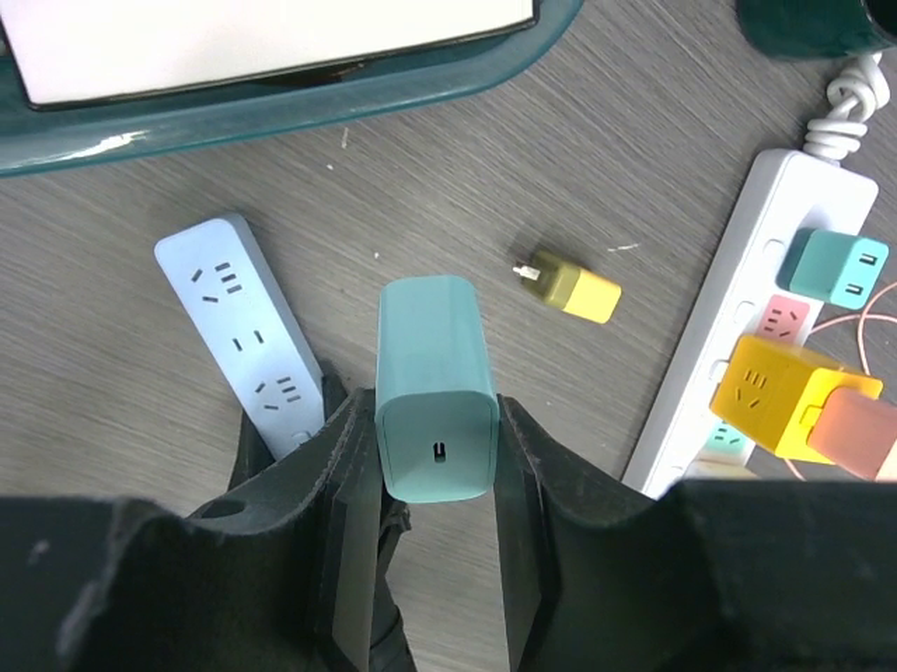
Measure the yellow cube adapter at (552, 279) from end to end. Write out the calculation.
Actual size ≈ 6.1 cm
Endpoints: (520, 264), (612, 309)
Size in the image = √((612 − 520)² + (309 − 264)²) = 102 px
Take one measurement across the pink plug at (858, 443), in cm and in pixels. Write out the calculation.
Actual size ≈ 4.1 cm
Endpoints: (848, 470), (875, 399)
Size in the image = √((875 − 848)² + (470 − 399)²) = 76 px
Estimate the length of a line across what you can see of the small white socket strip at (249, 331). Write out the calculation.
Actual size ≈ 4.8 cm
Endpoints: (211, 354), (289, 309)
Size in the image = √((289 − 211)² + (354 − 309)²) = 90 px
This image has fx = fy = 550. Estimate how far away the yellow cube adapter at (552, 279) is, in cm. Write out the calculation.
Depth = focal length × actual size ÷ size in the image = 550 × 6.1 ÷ 102 = 32.9 cm
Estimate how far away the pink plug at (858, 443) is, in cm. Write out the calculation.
Depth = focal length × actual size ÷ size in the image = 550 × 4.1 ÷ 76 = 29.7 cm
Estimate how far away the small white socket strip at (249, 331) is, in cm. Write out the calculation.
Depth = focal length × actual size ÷ size in the image = 550 × 4.8 ÷ 90 = 29.3 cm
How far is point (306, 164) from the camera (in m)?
0.300
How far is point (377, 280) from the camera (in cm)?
33.0
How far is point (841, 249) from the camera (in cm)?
31.3
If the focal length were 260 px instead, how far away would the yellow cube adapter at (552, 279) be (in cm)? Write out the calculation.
Depth = focal length × actual size ÷ size in the image = 260 × 6.1 ÷ 102 = 15.5 cm
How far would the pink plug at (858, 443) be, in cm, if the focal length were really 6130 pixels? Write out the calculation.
Depth = focal length × actual size ÷ size in the image = 6130 × 4.1 ÷ 76 = 330.7 cm
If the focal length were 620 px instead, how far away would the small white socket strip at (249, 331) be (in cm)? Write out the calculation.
Depth = focal length × actual size ÷ size in the image = 620 × 4.8 ÷ 90 = 33.1 cm
